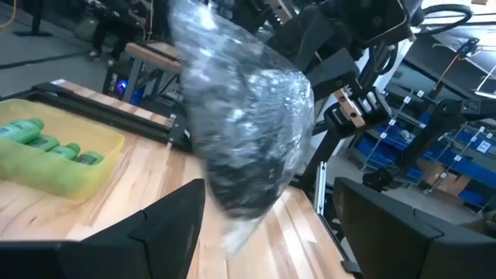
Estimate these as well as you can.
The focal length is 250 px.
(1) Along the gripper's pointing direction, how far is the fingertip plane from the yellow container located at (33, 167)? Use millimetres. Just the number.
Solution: 214
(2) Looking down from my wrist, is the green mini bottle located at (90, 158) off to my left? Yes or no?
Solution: yes
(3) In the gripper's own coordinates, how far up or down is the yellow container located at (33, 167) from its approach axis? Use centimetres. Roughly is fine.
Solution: down: 10
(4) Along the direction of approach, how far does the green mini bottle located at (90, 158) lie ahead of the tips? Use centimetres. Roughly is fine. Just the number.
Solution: 29
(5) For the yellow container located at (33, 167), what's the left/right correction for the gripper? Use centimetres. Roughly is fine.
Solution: left: 31
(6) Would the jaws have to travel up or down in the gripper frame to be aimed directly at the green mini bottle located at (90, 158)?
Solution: down
